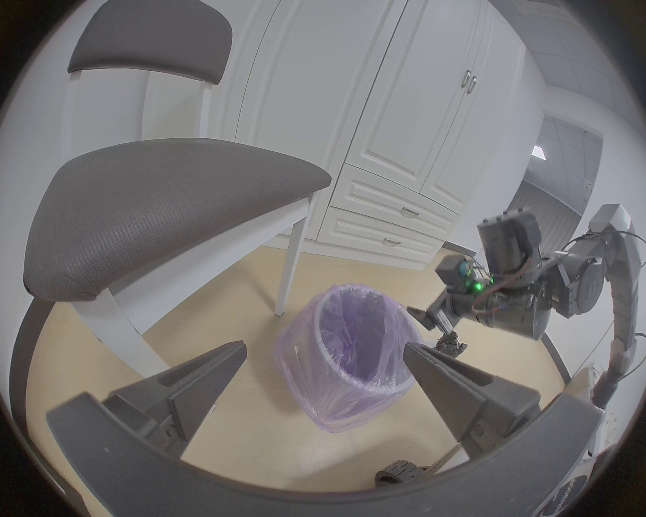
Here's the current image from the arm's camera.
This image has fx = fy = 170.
Check which of the point at <436, 153> and the point at <365, 388> is farther from the camera. -> The point at <436, 153>
How much distance separates the camera from the point at <318, 121>? Round it. -> 50 cm
i need the depth for the point at <321, 396>
Round it. -> 24 cm
The point at <257, 133>: more than 120 cm from the lens or not? -> No
Of the point at <200, 350> and the point at <206, 150>, is the latter farther from the camera? -> No
Straight-line distance, the point at <257, 133> to the point at <436, 153>? Round it. -> 74 cm
